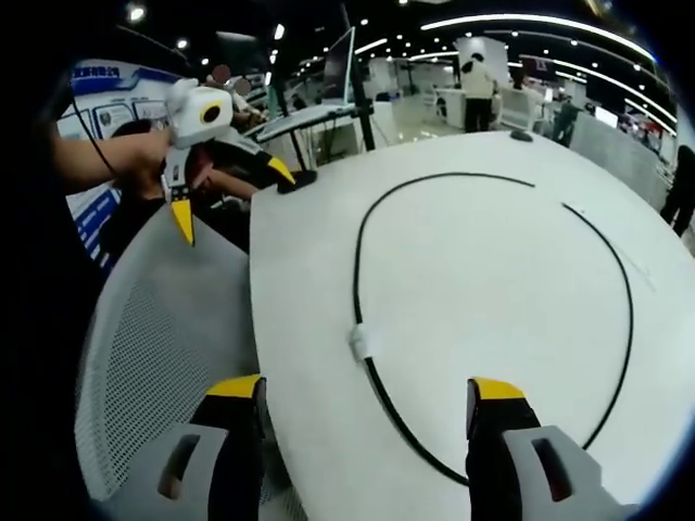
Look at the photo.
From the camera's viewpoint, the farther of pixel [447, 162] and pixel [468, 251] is pixel [447, 162].
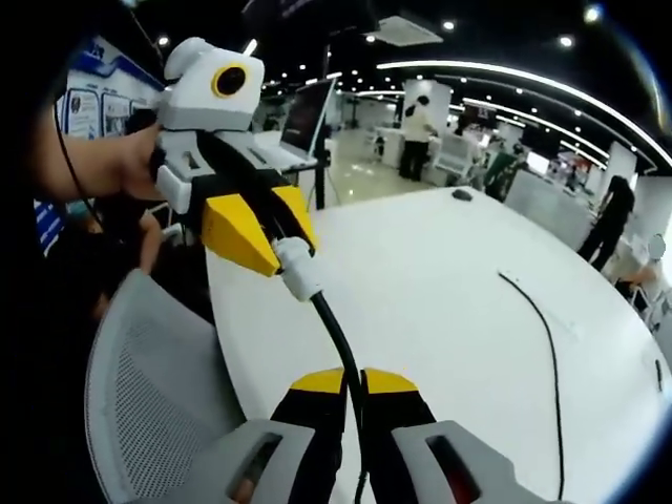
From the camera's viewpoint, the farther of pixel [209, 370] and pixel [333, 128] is pixel [333, 128].
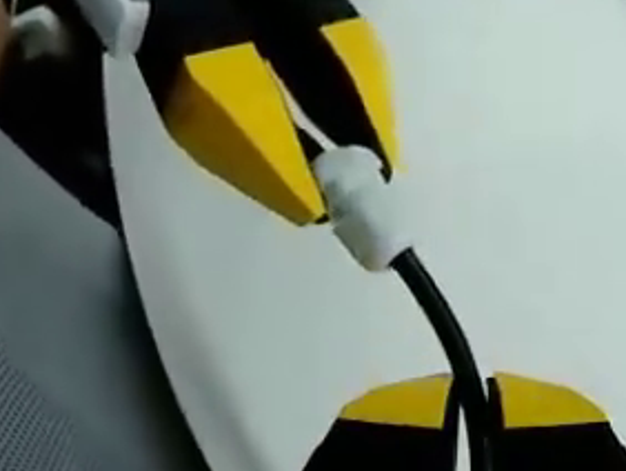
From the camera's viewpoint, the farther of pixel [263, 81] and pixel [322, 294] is pixel [322, 294].
